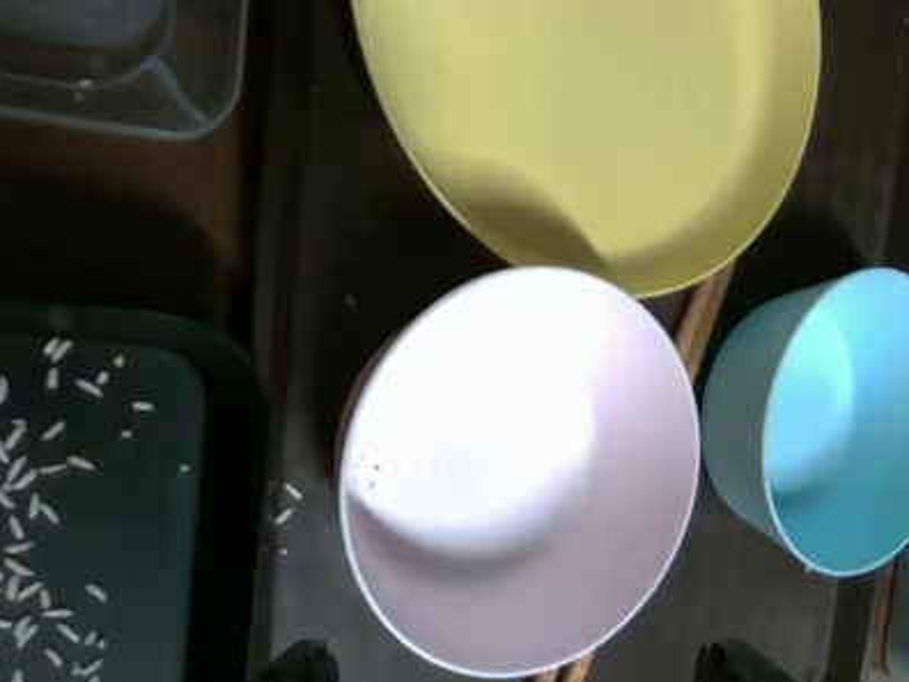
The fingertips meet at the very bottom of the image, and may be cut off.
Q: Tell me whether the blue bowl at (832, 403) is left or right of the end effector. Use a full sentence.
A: With respect to the fingers, the blue bowl at (832, 403) is located on the right.
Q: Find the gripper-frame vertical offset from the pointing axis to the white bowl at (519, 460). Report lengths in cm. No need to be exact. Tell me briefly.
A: Move the gripper 6 centimetres down.
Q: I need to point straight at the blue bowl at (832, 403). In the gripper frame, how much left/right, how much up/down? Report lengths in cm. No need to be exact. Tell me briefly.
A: The gripper should go 14 centimetres right and 7 centimetres down.
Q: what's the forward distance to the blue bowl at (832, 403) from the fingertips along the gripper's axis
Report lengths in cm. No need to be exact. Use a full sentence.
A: The axial distance from the jaws to the blue bowl at (832, 403) is 23 centimetres.
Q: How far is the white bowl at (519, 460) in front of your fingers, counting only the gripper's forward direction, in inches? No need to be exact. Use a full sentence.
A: Only counting the approach direction, the white bowl at (519, 460) is forward of the fingertip plane by 6 inches.
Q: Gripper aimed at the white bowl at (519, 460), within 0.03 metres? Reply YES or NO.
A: NO
